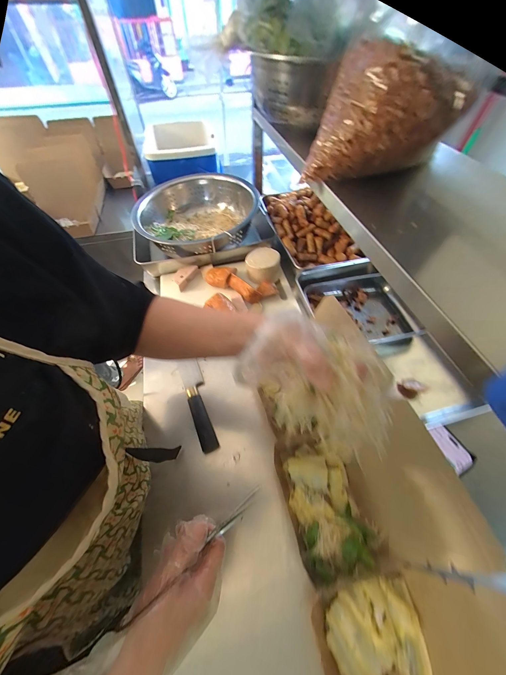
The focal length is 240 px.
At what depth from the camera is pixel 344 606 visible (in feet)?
1.009

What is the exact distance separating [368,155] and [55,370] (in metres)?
0.461

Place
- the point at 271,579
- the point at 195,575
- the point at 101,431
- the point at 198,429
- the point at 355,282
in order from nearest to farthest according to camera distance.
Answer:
the point at 101,431, the point at 195,575, the point at 198,429, the point at 355,282, the point at 271,579

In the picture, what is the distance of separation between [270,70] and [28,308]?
0.579 metres

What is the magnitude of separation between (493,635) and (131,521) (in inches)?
19.79

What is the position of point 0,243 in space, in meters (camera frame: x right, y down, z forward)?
(-0.165, -0.061, 0.156)

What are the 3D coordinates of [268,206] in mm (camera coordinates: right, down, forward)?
(52, -426, 774)

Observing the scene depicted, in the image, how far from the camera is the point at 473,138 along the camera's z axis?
4.775 feet

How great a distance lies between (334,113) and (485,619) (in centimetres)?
74.7

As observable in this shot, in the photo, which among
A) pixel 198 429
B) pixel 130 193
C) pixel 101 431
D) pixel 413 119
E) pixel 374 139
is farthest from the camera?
pixel 130 193

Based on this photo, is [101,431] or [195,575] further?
[195,575]

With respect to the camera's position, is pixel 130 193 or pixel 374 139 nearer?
pixel 374 139

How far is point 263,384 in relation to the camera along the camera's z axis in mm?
473

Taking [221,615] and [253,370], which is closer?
[253,370]

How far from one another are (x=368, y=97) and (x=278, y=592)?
5.717ft

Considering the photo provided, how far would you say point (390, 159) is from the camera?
0.353 m

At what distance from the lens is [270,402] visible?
0.475 meters

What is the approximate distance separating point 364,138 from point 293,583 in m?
1.607

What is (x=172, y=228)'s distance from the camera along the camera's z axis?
0.725 metres

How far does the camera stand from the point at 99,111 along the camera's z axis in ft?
3.125

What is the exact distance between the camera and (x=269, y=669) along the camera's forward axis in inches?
36.11

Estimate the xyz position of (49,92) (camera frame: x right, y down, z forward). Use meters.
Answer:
(-1.211, -1.457, 1.426)

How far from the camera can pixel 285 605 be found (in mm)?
1099
